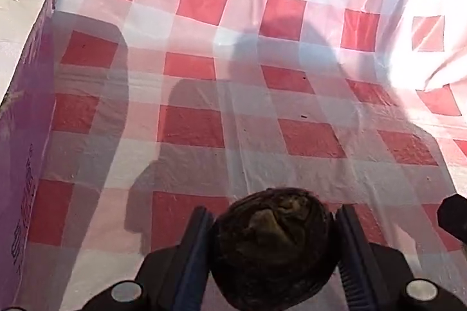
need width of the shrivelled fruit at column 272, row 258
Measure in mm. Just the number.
36
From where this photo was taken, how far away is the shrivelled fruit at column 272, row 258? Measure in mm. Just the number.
98
